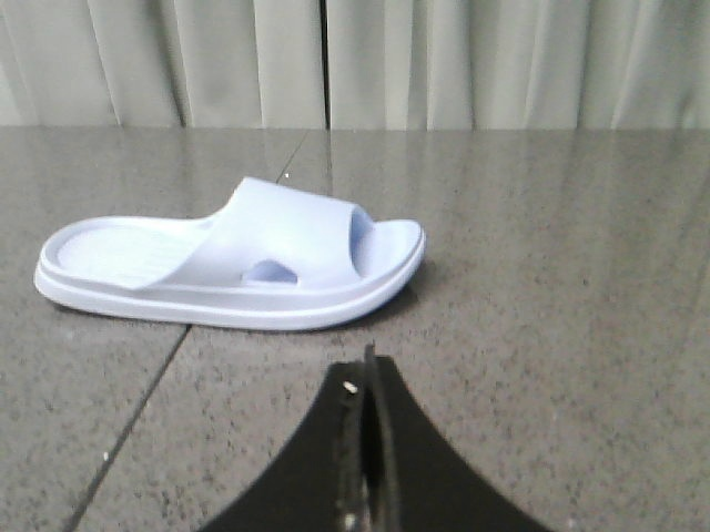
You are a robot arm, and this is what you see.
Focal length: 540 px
Q: Depth estimate for the spot at (x=389, y=512), please.
A: 6.5 cm.
Q: Find the distance between the spot at (x=253, y=369) and the camera.
A: 27.5 cm.
Q: Which is closer to the camera if you compare the spot at (x=632, y=269) and the spot at (x=317, y=242)?
A: The spot at (x=317, y=242).
Q: Of the spot at (x=533, y=456) and the spot at (x=696, y=217), which is a longer way from the camera?
A: The spot at (x=696, y=217).
Q: Guess how far the spot at (x=161, y=95) is from the lens.
A: 73.2 cm.
